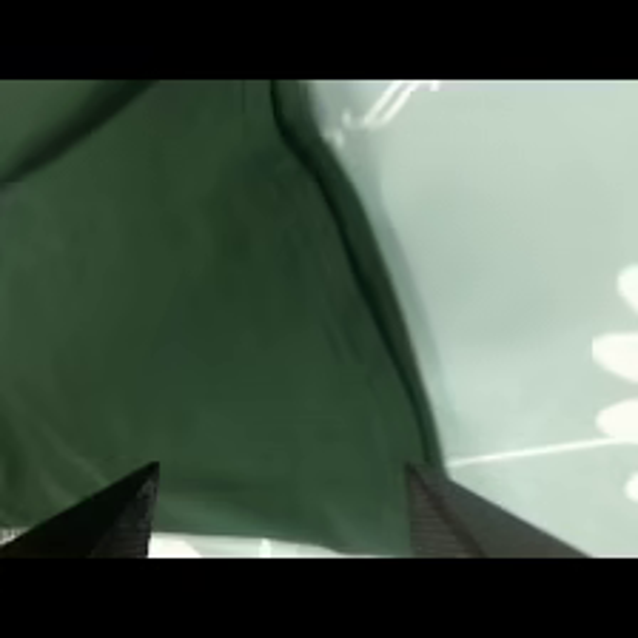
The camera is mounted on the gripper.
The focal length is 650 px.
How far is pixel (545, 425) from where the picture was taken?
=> 8.1 in.
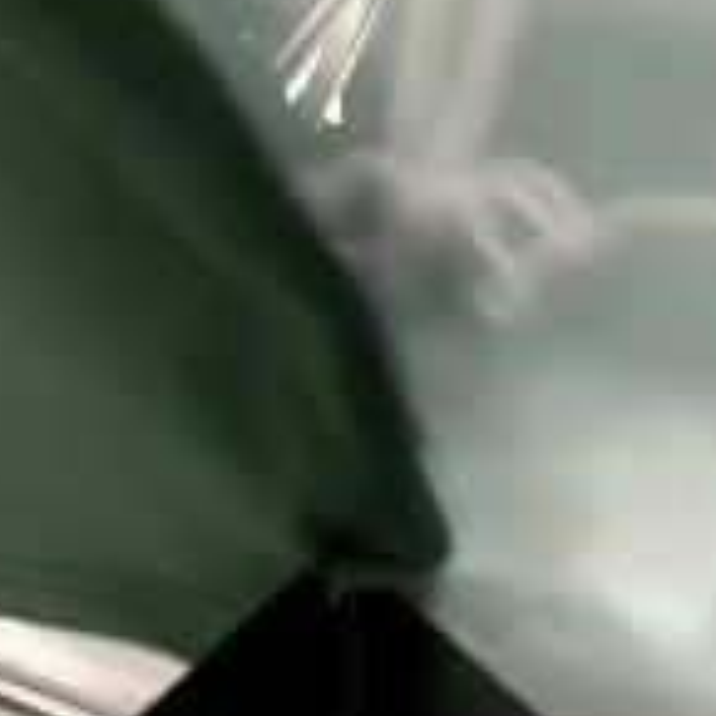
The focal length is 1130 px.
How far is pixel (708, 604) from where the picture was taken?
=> 6.8 in.
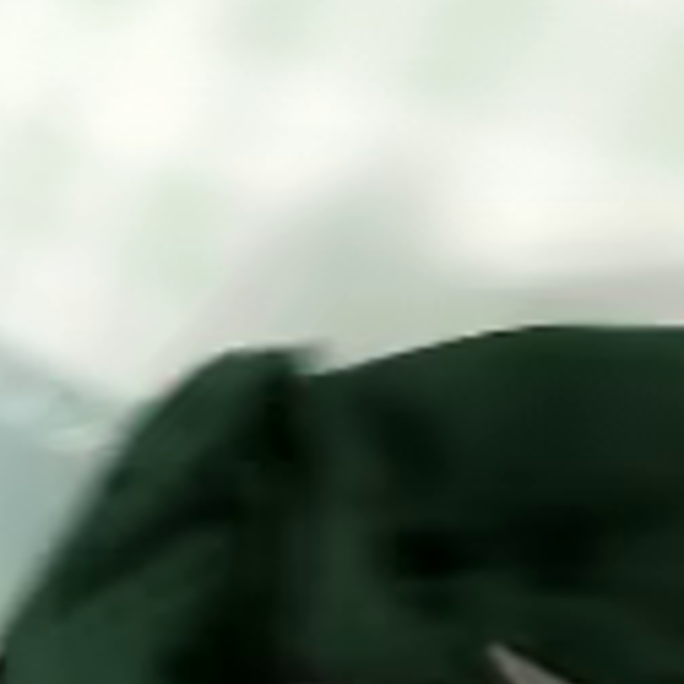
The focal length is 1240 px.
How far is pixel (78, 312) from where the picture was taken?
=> 18.3 in.
